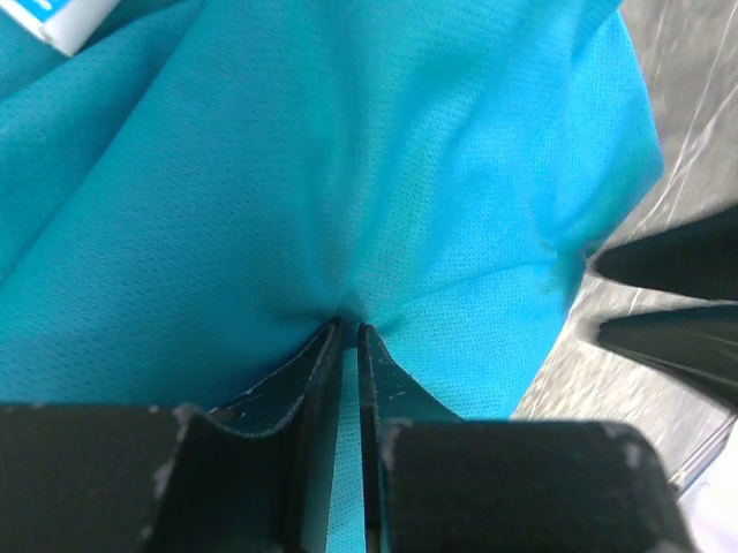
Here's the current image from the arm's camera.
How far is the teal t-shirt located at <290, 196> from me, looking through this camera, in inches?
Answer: 4.7in.
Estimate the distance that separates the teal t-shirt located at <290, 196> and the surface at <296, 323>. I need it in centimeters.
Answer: 3.8cm.
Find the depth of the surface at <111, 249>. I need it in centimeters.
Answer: 10.1cm.
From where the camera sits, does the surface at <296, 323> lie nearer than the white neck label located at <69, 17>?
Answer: No.
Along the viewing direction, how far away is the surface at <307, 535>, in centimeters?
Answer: 8.2cm.
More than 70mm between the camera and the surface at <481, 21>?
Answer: Yes.
